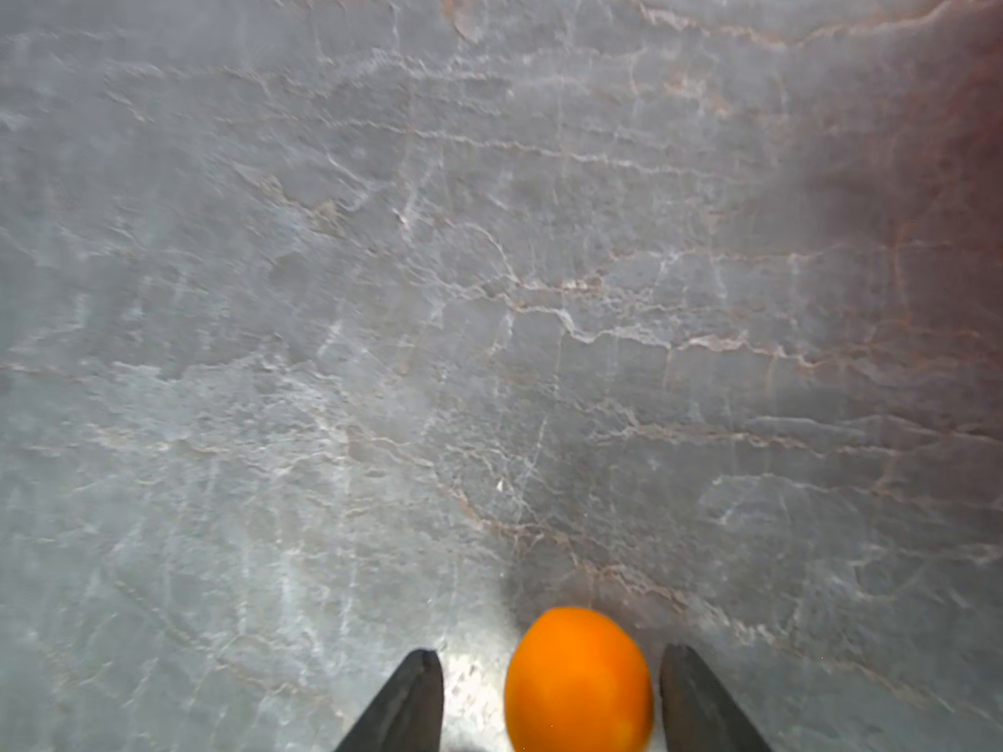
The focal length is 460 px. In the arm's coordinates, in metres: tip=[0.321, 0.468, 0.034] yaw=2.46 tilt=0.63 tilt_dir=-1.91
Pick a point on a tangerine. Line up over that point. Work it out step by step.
Tangerine: at (579, 699)
Spot straight below the gripper: (553, 672)
Error right in the image ≈ 0.007 m
Error up in the image ≈ -0.002 m
Image right, in the arm's axes = (cos(yaw), sin(yaw)) = (cos(2.46), sin(2.46)) = (-0.777, 0.630)
Image up, in the arm's axes = (-sin(yaw), cos(yaw)) = (-0.630, -0.777)
Move = error right · image right + error up · image up = 0.007 · (-0.777, 0.630) + (-0.002) · (-0.630, -0.777) = (-0.004, 0.006) m
Target = tip + move = (0.321, 0.468) + (-0.004, 0.006) = (0.317, 0.474) m
Distance to move = √((-0.004)² + 0.006²) = 0.007 m
Lined up before moving (within 0.02 m)? 0.007 < 0.02, so yes
